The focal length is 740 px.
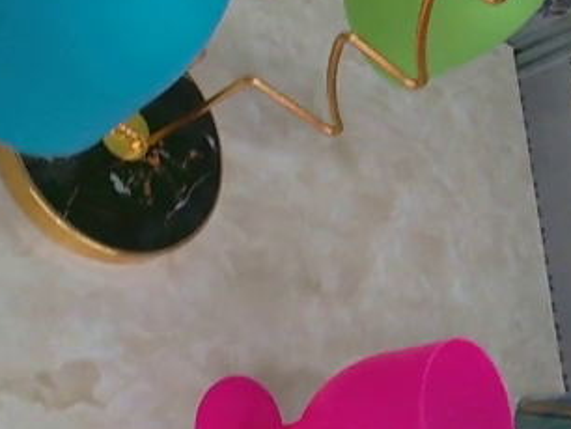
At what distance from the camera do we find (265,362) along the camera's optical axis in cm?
49.8

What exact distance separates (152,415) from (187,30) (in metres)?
0.28

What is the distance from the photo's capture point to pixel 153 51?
0.21 m

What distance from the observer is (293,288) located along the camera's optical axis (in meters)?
0.54

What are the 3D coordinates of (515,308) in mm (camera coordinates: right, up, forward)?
(234, -97, 764)

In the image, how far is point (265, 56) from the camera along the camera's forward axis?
586 millimetres

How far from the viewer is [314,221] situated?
0.57 metres

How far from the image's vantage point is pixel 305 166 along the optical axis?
585 mm

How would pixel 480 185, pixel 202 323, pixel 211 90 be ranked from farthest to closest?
pixel 480 185
pixel 211 90
pixel 202 323

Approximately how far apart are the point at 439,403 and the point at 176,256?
18.6 cm

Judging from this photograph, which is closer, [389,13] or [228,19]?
[389,13]

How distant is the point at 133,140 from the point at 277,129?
0.515 ft

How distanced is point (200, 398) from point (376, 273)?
0.708 feet

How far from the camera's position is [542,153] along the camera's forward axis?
944mm

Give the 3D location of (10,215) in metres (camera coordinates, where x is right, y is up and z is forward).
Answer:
(-0.151, 0.000, 0.393)

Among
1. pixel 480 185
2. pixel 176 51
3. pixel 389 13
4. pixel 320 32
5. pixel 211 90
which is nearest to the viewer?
pixel 176 51

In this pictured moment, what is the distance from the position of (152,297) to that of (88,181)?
0.272 ft

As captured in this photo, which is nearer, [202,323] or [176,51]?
[176,51]

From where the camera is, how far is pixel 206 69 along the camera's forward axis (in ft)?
1.75

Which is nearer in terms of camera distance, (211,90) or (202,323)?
(202,323)

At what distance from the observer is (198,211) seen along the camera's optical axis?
465 millimetres

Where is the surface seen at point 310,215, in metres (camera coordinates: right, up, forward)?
(0.019, -0.001, 0.574)

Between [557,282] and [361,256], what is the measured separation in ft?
1.30
